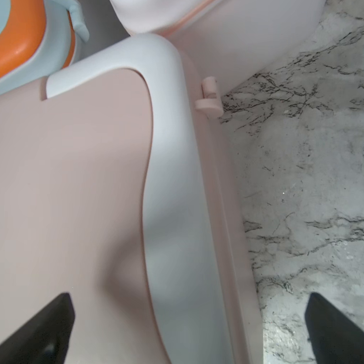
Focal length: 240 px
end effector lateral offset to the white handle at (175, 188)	7 millimetres to the left
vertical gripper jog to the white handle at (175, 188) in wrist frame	36 millimetres up
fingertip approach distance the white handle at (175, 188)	28 millimetres
